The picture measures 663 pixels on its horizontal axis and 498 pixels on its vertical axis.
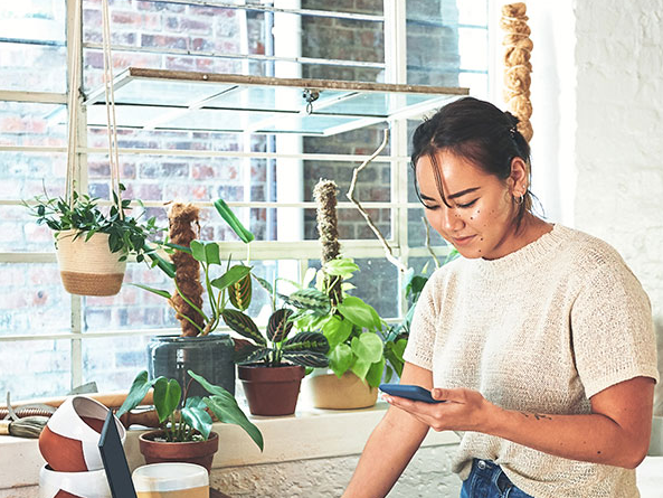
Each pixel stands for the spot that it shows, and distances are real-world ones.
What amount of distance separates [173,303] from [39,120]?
0.63 m

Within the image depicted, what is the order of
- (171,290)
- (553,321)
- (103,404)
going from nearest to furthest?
1. (553,321)
2. (103,404)
3. (171,290)

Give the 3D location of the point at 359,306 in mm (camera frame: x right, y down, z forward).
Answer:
(78, 161, 2990)

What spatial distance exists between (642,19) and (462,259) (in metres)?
1.53

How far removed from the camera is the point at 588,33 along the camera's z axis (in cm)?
334

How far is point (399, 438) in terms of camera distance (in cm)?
224

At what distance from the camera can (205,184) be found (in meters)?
3.15

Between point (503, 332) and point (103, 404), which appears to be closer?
point (503, 332)

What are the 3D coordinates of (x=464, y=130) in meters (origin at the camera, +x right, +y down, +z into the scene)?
(0.25, -0.22, 2.01)

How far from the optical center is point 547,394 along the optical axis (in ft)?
6.69

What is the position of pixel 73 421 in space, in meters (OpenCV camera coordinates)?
(-0.56, 0.38, 2.28)

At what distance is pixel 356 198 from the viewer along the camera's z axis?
11.1ft

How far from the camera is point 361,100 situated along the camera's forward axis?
2958 mm

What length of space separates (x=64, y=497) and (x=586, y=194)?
188 centimetres

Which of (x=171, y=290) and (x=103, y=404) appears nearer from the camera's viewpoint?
(x=103, y=404)

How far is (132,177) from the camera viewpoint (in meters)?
3.04

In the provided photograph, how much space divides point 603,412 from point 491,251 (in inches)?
16.0

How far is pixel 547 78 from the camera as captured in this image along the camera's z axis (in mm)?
3416

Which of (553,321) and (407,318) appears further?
(407,318)

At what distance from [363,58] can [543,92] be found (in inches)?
22.9

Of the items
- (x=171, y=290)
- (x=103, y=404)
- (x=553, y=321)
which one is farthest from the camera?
(x=171, y=290)

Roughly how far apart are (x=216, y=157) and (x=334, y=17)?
1.97ft

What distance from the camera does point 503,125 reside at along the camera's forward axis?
6.75 feet
